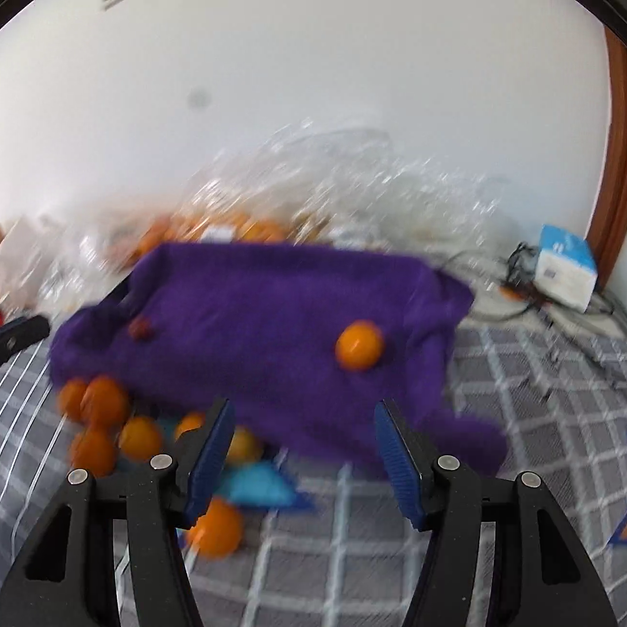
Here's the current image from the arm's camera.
> Given that the smaller orange seen at <361, 342> won't move, must the fuzzy purple towel seen at <248, 323> go left or right to reach it?
Right
> is a 6 cm opening between the fingers wide enough for the smaller orange seen at <361, 342>?
Yes
